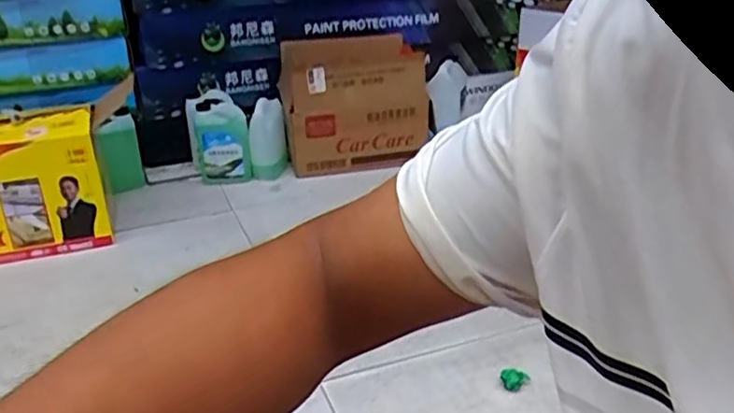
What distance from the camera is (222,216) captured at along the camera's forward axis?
5.767 feet

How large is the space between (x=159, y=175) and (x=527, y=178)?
171.0 cm

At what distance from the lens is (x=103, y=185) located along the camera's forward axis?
1.615 meters

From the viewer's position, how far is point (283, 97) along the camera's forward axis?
1850 mm

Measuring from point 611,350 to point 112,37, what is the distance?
1.629 meters

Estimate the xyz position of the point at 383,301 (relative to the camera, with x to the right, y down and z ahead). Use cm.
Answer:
(0.9, 5.0, 35.4)

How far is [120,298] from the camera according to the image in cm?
149.5

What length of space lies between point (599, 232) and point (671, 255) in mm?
30

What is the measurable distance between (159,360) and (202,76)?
1.665m

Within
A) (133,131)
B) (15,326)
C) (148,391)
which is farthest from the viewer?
(133,131)

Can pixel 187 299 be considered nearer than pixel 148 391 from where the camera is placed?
No

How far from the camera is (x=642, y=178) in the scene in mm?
267

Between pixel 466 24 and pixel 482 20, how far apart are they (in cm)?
6.6

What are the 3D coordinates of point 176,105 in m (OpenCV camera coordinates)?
(-0.533, -0.283, 1.865)

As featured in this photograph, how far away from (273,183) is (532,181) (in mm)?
1614

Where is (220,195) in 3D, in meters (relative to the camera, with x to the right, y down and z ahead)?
(-0.393, -0.029, 1.797)

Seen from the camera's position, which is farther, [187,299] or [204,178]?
[204,178]

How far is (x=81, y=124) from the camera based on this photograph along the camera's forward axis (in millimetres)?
1526

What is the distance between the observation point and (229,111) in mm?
1836

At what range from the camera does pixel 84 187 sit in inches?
60.86

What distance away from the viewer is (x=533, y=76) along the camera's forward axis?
31.0 cm

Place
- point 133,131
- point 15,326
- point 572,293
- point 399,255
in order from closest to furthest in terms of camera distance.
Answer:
point 572,293 → point 399,255 → point 15,326 → point 133,131

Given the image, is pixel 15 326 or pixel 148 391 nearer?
pixel 148 391
